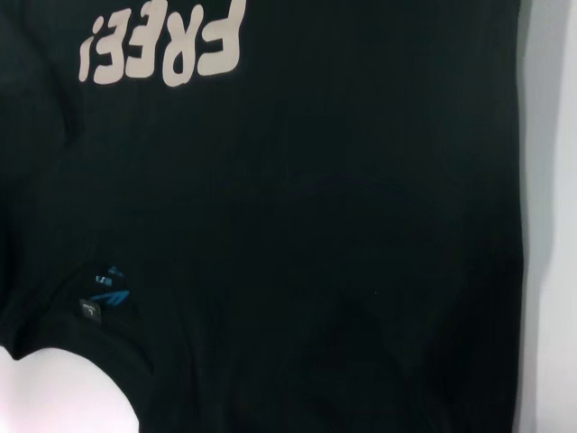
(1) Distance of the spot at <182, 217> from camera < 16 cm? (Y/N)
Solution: N
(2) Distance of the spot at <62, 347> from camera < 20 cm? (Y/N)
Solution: N
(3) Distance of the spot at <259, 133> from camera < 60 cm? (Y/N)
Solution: Y
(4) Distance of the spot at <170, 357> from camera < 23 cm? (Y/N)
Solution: N
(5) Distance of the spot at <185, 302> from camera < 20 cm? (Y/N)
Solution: N
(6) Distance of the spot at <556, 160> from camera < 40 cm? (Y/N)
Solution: Y
